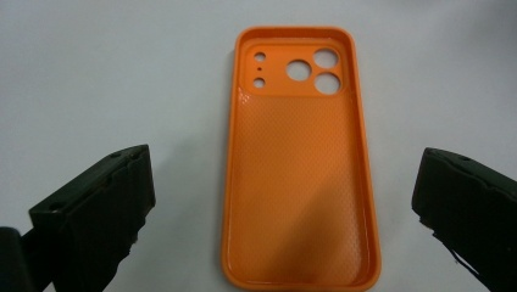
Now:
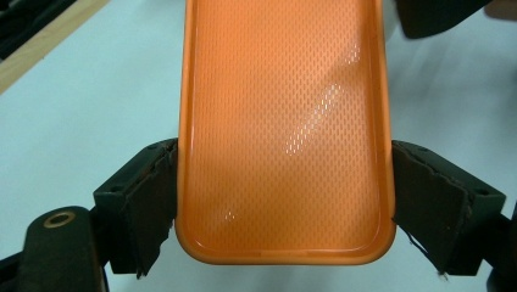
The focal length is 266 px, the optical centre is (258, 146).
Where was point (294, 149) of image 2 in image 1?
moved
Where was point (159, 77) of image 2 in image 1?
out of view
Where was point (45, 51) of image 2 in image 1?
out of view
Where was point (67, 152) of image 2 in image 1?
[46, 53]
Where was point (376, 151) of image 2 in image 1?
moved
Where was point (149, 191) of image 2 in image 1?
on the gripper
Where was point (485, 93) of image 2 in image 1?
out of view
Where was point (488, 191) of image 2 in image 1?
on the gripper
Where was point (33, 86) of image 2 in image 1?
out of view
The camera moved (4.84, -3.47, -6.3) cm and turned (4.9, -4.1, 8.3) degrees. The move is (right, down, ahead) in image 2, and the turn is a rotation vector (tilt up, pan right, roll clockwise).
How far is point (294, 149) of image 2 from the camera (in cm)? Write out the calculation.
Same point in image 1: it moved, so can't triangulate
Estimated depth ~ 9.2 cm
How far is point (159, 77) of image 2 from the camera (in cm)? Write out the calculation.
Same point in image 1: out of view, so can't triangulate
Estimated depth ~ 29.0 cm
